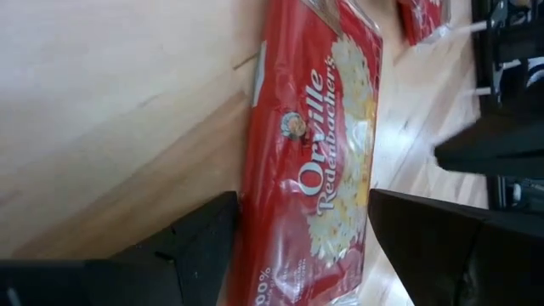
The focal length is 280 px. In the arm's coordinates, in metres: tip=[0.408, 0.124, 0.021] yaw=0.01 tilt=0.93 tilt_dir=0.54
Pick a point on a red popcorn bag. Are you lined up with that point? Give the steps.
Red popcorn bag: pixel (310, 170)
Going straight down, the gripper lands at: (297, 204)
Error right in the picture ≈ 0.007 m
Error up in the picture ≈ 0.014 m
Picture right, in the arm's axes = (cos(yaw), sin(yaw)) = (cos(0.01), sin(0.01)) = (1.000, 0.010)
Picture up, in the arm's axes = (-sin(yaw), cos(yaw)) = (-0.010, 1.000)
Move = error right × picture right + error up × picture up = 0.007 × (1.000, 0.010) + 0.014 × (-0.010, 1.000) = (0.007, 0.014) m
Target = tip + move = (0.408, 0.124) + (0.007, 0.014) = (0.415, 0.138) m
Distance to move = √(0.007² + 0.014²) = 0.016 m
Lined up (within 0.02 m)? 0.016 < 0.02, so yes
